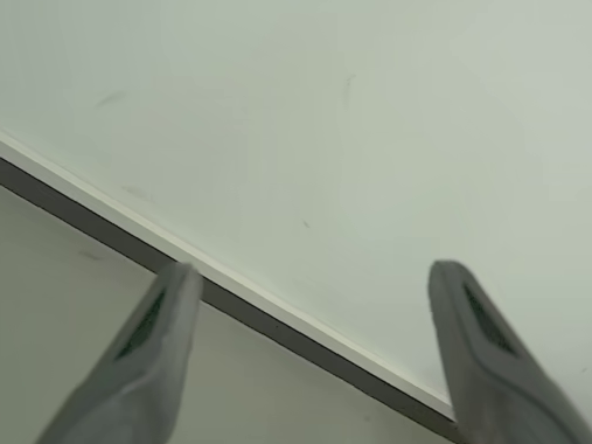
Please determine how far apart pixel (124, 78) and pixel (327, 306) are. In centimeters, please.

41.5 cm

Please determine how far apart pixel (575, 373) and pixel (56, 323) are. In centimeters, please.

74.9 cm

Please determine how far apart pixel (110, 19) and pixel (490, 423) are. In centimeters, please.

64.6 cm

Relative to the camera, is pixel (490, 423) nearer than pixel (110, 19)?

yes

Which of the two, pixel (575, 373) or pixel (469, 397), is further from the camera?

pixel (575, 373)

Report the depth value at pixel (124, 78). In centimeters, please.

66.2 cm

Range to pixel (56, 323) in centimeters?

66.7 cm

